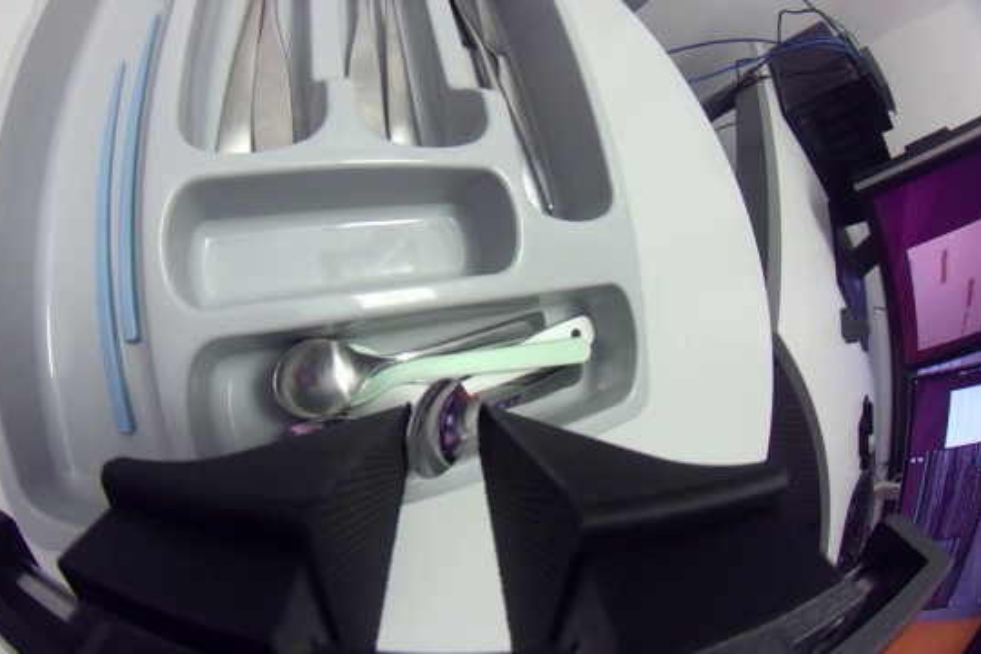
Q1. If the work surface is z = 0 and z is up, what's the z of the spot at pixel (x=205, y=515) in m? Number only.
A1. 0.12

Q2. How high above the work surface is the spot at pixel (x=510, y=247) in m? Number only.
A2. 0.04

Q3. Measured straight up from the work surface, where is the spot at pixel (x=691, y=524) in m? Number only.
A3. 0.14

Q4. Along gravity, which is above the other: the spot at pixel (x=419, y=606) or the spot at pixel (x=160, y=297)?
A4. spot at pixel (x=160, y=297)

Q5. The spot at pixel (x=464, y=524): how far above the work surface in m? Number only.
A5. 0.00

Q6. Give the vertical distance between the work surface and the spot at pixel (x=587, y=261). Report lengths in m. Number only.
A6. 0.04

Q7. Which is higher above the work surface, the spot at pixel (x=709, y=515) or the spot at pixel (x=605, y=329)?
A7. spot at pixel (x=709, y=515)

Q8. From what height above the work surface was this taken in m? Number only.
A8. 0.17

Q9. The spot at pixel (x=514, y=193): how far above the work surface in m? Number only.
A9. 0.04

